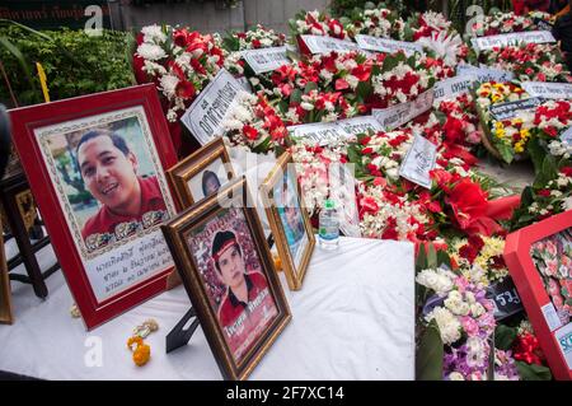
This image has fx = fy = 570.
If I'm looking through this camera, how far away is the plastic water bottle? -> 2.29m
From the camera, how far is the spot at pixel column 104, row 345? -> 1.83m
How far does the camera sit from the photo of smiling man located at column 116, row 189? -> 1.90m
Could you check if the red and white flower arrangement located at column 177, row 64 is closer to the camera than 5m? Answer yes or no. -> yes
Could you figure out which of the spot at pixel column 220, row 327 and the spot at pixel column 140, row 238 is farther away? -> the spot at pixel column 140, row 238
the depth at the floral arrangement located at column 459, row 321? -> 2.06m
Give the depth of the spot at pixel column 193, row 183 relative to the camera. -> 1.96m
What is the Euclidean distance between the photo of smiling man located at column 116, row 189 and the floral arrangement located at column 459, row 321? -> 1.29m
